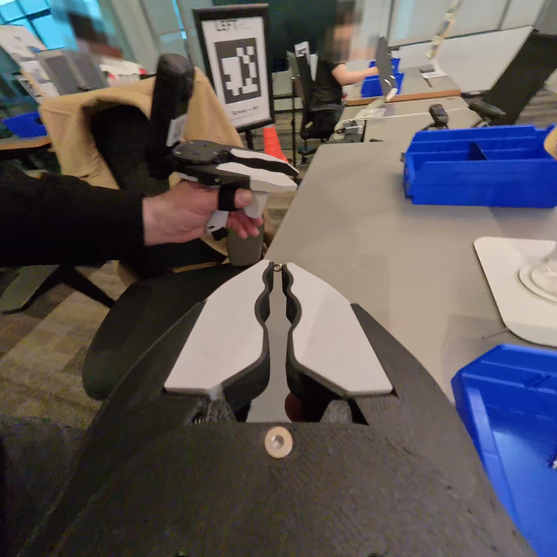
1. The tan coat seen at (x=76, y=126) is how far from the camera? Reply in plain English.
About 45.7 cm.
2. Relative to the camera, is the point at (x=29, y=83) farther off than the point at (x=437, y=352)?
Yep.
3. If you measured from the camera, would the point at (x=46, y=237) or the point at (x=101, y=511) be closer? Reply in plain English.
The point at (x=101, y=511) is closer.
